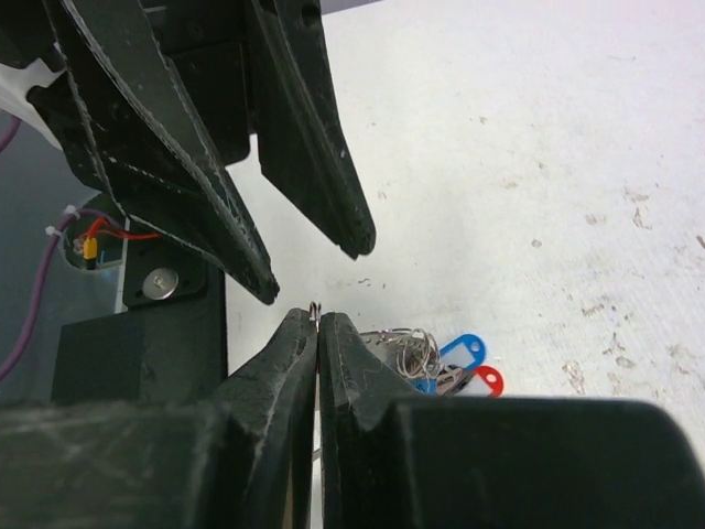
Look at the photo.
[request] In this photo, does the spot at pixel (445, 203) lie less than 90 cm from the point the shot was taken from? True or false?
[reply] true
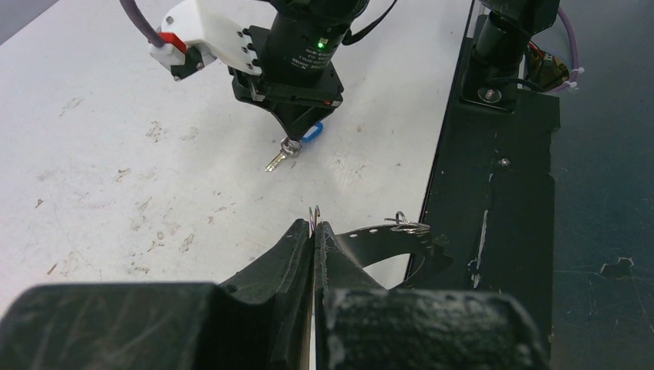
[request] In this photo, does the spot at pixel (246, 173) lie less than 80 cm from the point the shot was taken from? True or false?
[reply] true
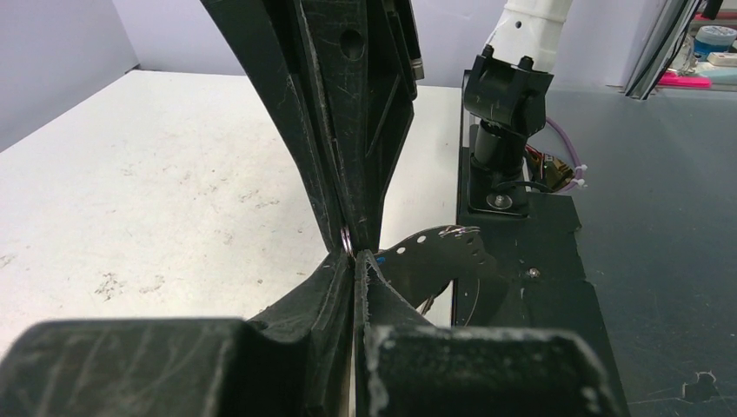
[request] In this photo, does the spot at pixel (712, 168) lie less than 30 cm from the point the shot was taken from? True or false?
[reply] false
